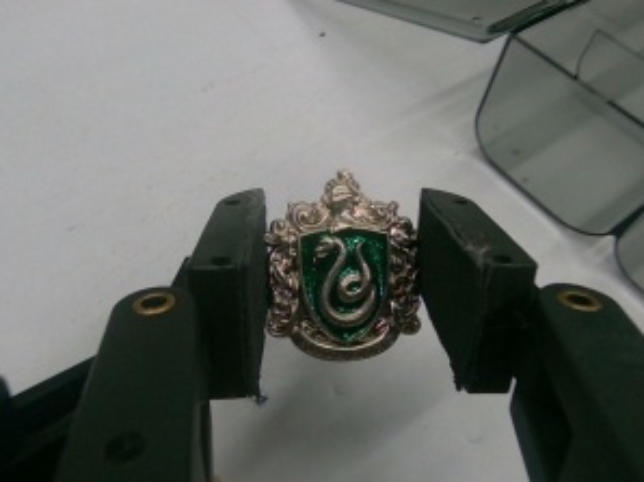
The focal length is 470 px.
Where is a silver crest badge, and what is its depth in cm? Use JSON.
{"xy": [342, 243], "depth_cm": 9.3}
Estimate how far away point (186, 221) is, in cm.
14.8
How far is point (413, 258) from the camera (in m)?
0.098
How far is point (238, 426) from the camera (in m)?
0.118
